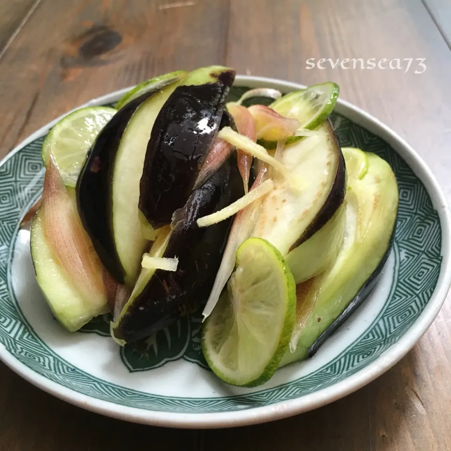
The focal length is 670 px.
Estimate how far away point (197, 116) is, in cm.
22.0
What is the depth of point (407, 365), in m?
0.221
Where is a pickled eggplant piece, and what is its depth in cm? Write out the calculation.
Pixel: (119, 180)
Opposite edges: (104, 265), (153, 79)
Size in the image = √((153 − 104)² + (265 − 79)²) = 192 px
Real size ≈ 6.4 cm
Distance = focal length × real size / size in the image = 670 × 6.4 / 192 = 22.3 cm
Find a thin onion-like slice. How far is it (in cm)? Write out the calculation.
Pixel: (234, 241)
Opposite edges: (203, 320), (265, 165)
Size in the image = √((265 − 203)² + (320 − 165)²) = 167 px
Real size ≈ 5.5 cm
Distance = focal length × real size / size in the image = 670 × 5.5 / 167 = 22.1 cm
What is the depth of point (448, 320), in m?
0.236
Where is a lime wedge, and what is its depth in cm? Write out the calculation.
Pixel: (251, 316)
Opposite edges: (234, 384), (269, 243)
Size in the image = √((269 − 234)² + (384 − 243)²) = 145 px
Real size ≈ 4.4 cm
Distance = focal length × real size / size in the image = 670 × 4.4 / 145 = 20.3 cm
